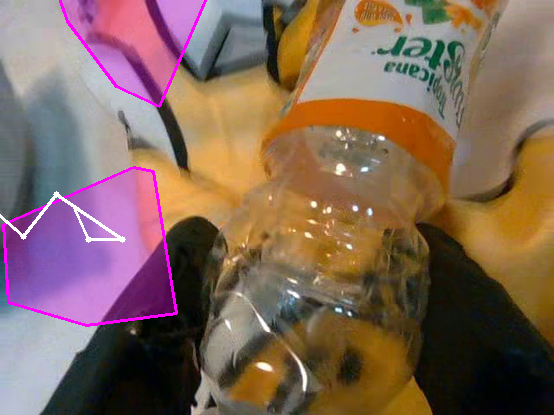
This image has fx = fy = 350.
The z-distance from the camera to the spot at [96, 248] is 8 inches.
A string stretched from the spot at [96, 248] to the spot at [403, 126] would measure 8 inches.
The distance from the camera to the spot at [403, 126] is 3 inches.
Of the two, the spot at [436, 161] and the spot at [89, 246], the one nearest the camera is the spot at [436, 161].
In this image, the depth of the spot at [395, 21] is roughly 4 inches.
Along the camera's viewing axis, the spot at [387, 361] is 3 inches out.
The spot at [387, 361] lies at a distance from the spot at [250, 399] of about 1 inch.
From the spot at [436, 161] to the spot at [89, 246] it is 8 inches.
